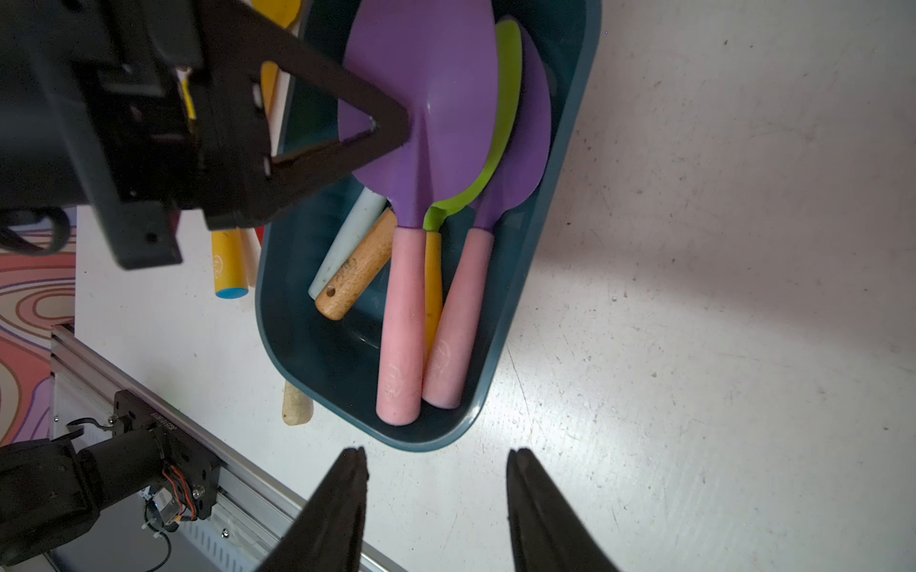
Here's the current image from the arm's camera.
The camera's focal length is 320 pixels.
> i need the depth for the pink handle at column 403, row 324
Approximately 7.0 inches.
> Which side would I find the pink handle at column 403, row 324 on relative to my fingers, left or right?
Looks like left.
